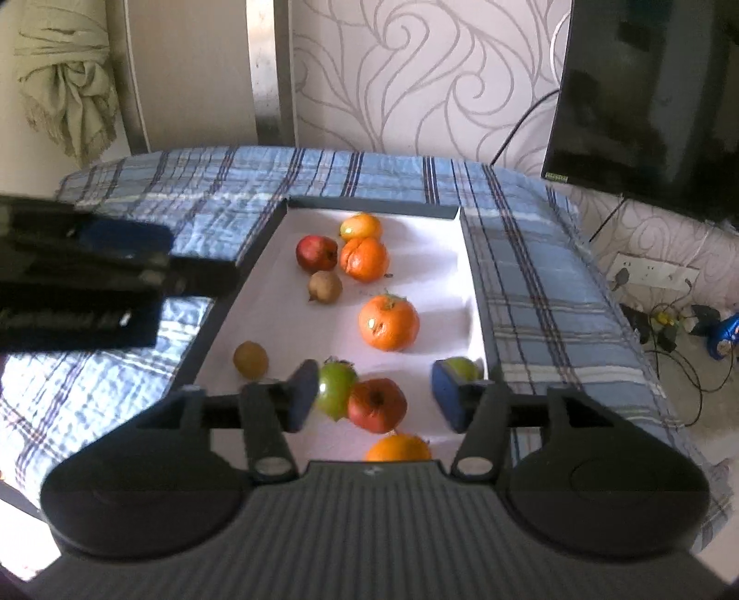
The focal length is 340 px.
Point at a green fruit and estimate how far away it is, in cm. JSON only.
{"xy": [336, 386], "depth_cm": 17.9}
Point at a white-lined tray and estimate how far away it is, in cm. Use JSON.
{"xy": [471, 259], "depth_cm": 26.3}
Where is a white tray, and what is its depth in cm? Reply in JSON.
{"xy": [472, 296], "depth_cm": 23.9}
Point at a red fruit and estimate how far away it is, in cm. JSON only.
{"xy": [376, 405], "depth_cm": 15.9}
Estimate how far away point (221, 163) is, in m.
0.450
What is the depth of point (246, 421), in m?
0.070
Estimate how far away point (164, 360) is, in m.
0.216
